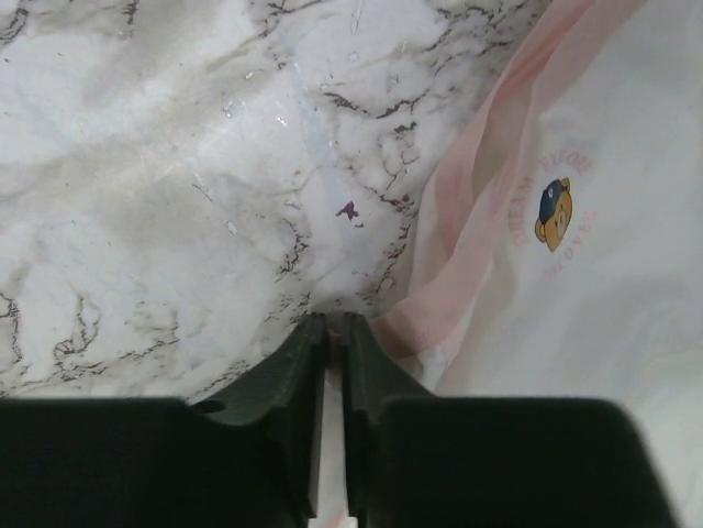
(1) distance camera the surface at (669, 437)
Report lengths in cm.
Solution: 16.8 centimetres
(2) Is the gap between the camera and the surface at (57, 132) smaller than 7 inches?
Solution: yes
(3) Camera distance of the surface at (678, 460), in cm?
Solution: 17.1 centimetres
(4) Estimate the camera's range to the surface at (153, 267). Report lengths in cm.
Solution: 14.4 centimetres
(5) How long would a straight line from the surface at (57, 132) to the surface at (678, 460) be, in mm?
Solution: 253 millimetres
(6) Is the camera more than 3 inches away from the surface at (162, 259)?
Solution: yes
